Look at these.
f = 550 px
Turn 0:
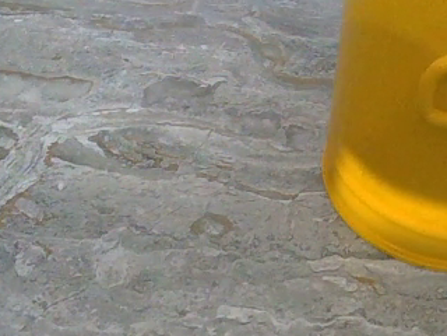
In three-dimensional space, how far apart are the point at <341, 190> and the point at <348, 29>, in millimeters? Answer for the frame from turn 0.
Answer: 55
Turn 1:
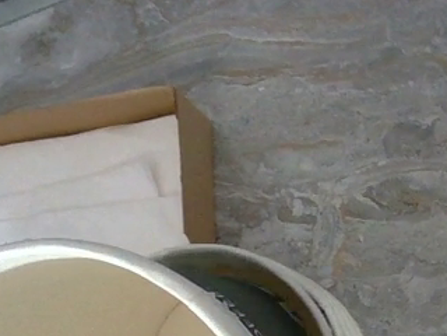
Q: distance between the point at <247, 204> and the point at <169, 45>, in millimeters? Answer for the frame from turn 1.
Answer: 136
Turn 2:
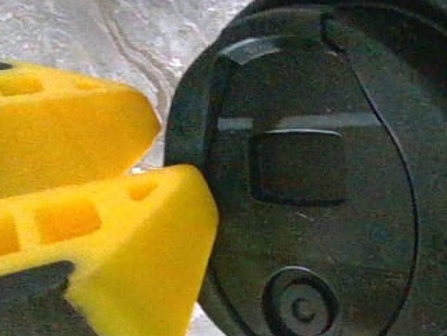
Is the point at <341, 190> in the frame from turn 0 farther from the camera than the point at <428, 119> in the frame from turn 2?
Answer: yes
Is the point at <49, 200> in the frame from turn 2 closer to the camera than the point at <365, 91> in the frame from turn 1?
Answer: yes
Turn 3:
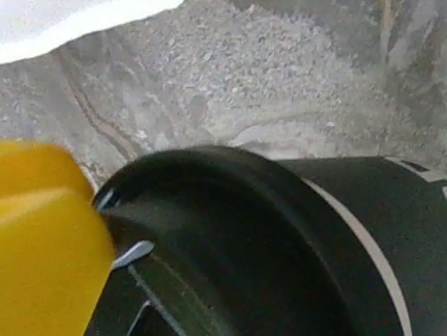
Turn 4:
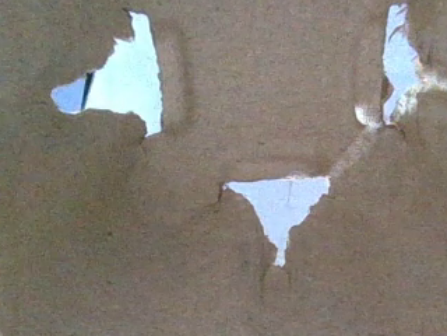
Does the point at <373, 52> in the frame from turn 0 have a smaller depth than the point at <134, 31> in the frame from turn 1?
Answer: yes
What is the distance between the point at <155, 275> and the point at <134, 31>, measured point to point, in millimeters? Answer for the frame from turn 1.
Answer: 364
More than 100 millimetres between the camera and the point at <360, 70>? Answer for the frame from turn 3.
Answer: yes
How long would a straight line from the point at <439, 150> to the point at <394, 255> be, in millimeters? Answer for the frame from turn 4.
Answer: 19
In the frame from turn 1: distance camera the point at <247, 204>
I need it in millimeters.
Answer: 354
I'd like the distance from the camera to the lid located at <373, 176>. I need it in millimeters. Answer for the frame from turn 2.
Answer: 92
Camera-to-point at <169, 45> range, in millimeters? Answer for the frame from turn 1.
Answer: 411
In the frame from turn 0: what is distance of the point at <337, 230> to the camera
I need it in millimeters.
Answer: 190
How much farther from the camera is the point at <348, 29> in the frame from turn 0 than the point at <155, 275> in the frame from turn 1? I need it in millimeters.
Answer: 74
